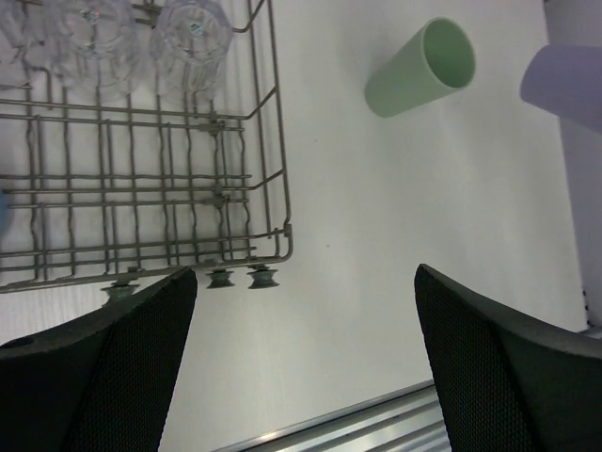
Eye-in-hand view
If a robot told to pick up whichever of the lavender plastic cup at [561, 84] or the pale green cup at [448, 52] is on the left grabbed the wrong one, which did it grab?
the lavender plastic cup
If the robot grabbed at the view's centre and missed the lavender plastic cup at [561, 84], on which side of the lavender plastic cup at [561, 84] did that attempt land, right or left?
left
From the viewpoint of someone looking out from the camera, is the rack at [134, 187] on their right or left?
left
